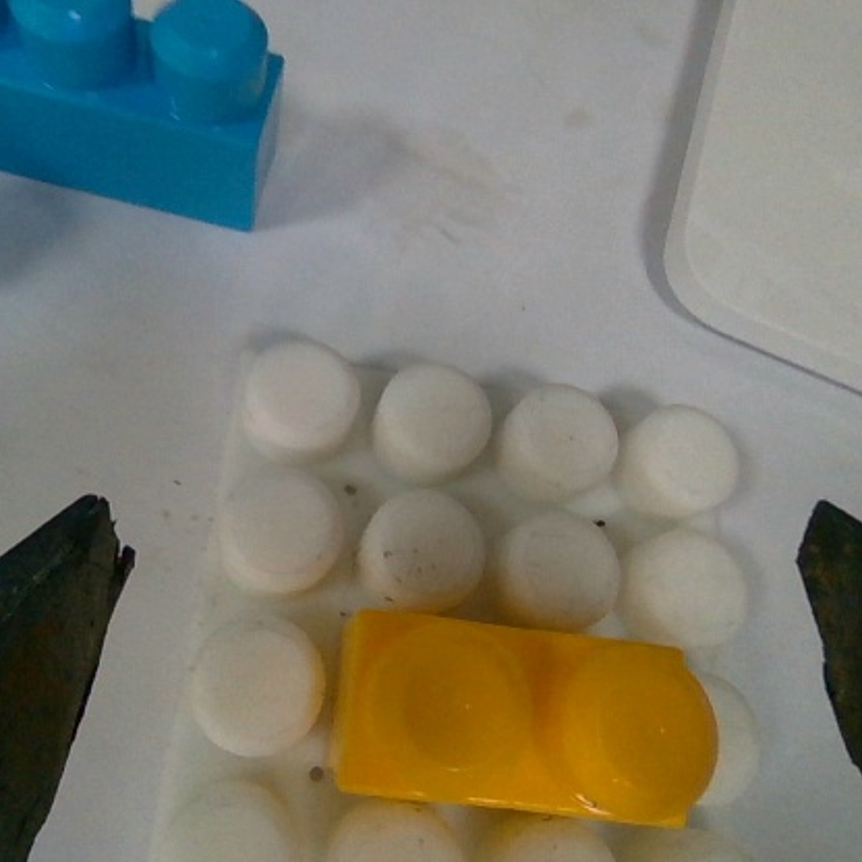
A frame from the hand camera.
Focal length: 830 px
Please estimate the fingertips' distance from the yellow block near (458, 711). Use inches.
2.0 inches
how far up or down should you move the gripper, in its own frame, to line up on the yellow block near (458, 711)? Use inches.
1.9 inches down
